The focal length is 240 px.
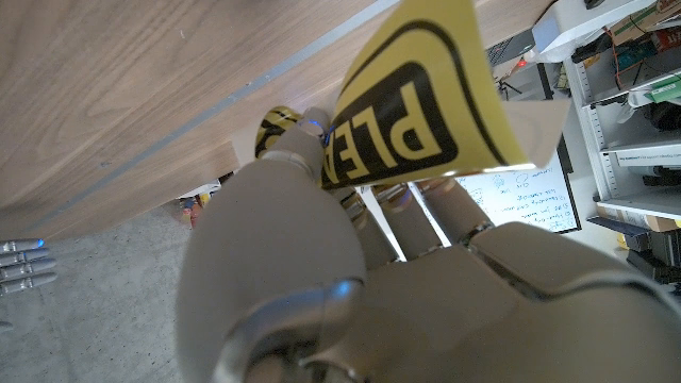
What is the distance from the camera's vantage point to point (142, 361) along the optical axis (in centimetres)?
85.3

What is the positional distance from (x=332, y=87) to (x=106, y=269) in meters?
1.02

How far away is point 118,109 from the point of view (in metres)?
0.25

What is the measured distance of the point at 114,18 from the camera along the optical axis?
0.529ft

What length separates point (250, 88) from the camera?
299mm

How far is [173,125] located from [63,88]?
0.384 feet

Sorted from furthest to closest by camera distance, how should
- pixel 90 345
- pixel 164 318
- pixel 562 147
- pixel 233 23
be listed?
1. pixel 562 147
2. pixel 164 318
3. pixel 90 345
4. pixel 233 23

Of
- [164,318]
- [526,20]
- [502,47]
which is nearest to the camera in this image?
[526,20]

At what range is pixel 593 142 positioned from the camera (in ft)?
5.16

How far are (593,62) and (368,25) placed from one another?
2.30m

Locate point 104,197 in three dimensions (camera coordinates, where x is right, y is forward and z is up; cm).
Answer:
(-50.1, 49.9, 1.2)

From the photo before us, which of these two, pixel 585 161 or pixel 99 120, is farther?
pixel 585 161

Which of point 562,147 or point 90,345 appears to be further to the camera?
point 562,147

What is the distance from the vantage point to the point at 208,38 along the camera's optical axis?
203 mm

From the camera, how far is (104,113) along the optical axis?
0.25 metres

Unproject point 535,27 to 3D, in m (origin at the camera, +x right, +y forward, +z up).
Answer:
(0.327, 0.397, 0.273)

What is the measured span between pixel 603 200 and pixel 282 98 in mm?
2225

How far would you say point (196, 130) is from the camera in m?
0.35

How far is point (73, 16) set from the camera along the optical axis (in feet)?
0.50

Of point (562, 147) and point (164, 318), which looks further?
point (562, 147)

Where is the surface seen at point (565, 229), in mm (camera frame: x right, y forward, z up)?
(1546, 1628, -165)

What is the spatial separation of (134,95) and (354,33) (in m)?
0.24

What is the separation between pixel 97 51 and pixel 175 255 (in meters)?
1.07
